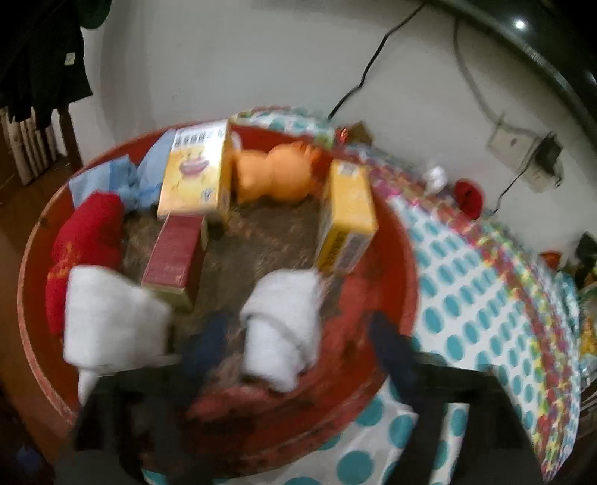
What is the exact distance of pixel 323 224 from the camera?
0.177m

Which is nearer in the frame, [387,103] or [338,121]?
[387,103]

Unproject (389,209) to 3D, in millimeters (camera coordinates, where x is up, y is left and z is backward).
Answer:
(38, -79, -185)

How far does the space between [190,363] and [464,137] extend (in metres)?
0.476

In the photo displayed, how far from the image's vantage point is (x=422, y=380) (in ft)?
0.206

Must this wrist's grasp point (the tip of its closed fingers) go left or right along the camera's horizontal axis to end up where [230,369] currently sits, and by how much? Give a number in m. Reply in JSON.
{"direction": "left", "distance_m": 0.040}

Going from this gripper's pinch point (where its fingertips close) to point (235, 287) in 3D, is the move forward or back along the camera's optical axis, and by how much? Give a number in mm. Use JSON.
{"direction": "forward", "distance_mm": 24}

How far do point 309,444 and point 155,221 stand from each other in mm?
199

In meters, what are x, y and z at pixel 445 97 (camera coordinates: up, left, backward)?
(0.268, -0.254, -0.264)

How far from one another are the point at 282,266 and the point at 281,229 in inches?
1.57

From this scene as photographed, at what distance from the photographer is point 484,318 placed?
6.94 inches

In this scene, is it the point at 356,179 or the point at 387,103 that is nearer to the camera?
the point at 356,179

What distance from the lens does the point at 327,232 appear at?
149 millimetres

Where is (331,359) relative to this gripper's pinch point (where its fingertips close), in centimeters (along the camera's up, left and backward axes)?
(-3.0, -2.0, -0.3)

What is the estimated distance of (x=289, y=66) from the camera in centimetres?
33.6

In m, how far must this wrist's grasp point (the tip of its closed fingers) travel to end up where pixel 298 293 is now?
0.022

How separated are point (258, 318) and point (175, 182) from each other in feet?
0.406

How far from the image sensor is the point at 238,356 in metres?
0.123

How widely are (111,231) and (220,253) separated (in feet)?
0.284

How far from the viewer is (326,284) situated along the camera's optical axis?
0.169 metres

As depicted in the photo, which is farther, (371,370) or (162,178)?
(162,178)

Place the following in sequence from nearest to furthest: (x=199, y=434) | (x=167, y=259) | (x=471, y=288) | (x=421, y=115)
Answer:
(x=199, y=434) → (x=167, y=259) → (x=471, y=288) → (x=421, y=115)

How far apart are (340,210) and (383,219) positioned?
6.3 centimetres

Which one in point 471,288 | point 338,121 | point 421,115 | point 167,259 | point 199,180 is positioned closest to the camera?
point 167,259

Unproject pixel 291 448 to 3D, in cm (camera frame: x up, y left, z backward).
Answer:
(-7.8, 0.3, -6.7)

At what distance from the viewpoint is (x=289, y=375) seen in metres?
0.091

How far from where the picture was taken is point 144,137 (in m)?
0.202
